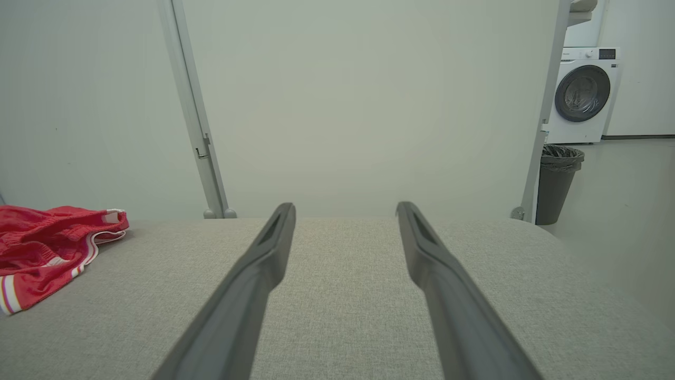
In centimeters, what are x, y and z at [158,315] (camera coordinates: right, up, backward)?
(-19.4, -13.8, -27.8)

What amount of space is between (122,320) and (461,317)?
1.174ft

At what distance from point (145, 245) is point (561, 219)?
5.107ft

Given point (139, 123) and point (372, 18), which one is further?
point (139, 123)

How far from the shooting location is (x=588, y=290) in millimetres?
290

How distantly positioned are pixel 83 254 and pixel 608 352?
0.664m

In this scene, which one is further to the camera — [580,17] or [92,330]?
[580,17]

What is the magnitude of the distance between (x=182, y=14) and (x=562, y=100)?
288.2cm

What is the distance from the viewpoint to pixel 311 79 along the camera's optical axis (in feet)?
2.274

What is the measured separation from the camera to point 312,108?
2.365 ft

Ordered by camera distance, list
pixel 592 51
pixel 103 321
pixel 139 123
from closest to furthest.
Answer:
pixel 103 321, pixel 139 123, pixel 592 51

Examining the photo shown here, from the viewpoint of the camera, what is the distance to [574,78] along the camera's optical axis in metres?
2.139

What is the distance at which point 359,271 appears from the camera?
1.081 feet

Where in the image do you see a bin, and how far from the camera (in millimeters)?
(560, 181), 1033 millimeters

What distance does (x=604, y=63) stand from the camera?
210.8 cm

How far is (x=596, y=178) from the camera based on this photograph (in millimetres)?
1644

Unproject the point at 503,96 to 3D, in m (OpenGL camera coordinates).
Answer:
(0.434, 0.241, -0.662)

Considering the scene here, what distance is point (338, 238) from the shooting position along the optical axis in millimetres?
412
